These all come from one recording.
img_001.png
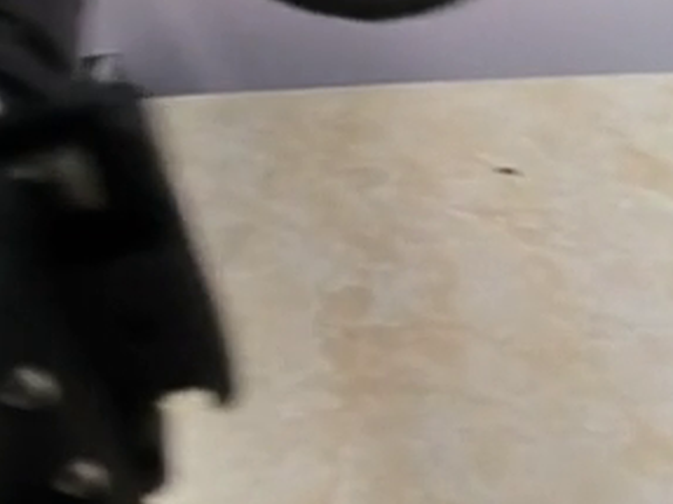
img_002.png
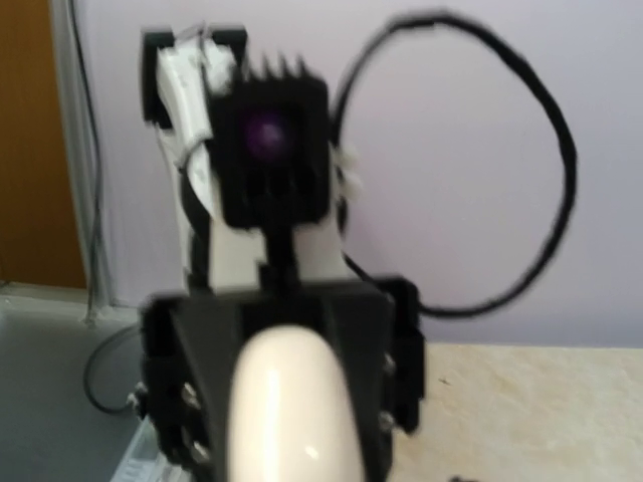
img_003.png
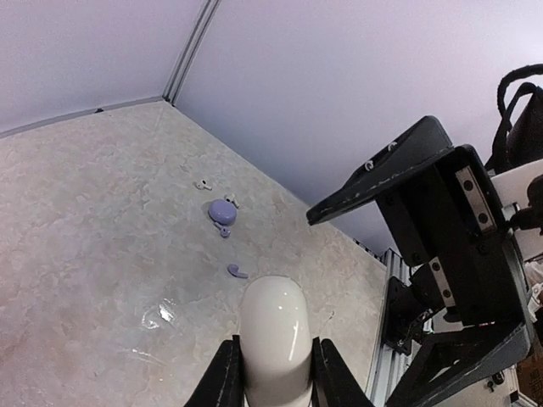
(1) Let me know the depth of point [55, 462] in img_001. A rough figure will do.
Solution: 17 cm
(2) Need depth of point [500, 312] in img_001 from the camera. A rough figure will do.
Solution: 57 cm
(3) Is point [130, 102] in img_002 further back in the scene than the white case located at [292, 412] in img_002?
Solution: yes
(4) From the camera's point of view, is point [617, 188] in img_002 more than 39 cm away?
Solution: yes
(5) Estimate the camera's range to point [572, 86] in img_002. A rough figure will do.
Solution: 61 cm
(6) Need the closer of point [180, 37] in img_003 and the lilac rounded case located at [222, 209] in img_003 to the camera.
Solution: the lilac rounded case located at [222, 209] in img_003
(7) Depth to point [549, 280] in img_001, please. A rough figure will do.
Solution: 58 cm
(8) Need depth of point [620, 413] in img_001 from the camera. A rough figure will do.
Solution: 52 cm
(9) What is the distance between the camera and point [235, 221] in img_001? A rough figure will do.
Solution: 62 cm
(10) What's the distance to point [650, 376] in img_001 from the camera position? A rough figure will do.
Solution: 53 cm
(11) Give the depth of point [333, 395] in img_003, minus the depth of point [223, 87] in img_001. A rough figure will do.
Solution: -71 cm
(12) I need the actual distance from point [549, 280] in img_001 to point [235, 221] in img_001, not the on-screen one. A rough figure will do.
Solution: 17 cm
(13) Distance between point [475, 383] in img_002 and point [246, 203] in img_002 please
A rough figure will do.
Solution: 57 cm
